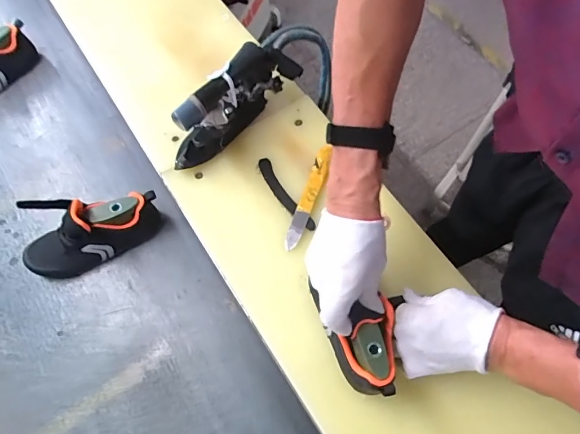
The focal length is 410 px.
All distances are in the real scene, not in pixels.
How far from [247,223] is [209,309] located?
0.446ft

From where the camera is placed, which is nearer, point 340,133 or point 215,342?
point 340,133

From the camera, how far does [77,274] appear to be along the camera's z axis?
0.62 meters

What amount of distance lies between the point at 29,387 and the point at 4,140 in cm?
43.8

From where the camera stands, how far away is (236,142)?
0.64 m

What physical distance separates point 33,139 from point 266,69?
450 millimetres

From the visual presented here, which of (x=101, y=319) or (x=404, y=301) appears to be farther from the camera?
(x=101, y=319)

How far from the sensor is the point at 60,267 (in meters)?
0.60

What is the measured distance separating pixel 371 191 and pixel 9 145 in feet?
2.21

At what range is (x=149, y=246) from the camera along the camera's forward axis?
2.122ft

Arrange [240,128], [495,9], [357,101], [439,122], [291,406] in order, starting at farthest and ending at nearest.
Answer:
[495,9] → [439,122] → [240,128] → [291,406] → [357,101]

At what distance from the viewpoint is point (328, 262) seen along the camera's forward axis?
17.33 inches

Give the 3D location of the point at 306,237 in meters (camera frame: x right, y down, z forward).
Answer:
(0.024, 0.029, 0.579)

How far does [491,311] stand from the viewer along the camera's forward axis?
41.1cm

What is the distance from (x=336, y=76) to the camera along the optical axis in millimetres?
398

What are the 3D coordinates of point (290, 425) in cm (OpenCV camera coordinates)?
(0.1, 27.6, 54.6)

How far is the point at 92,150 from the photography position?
72.0cm

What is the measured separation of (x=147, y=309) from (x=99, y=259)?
106 millimetres

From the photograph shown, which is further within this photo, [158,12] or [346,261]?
[158,12]

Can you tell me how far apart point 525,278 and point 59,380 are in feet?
2.14

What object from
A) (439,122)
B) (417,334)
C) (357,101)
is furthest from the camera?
(439,122)

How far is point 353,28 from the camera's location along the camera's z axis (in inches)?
14.26

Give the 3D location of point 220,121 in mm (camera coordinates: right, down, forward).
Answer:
(-110, -153, 653)
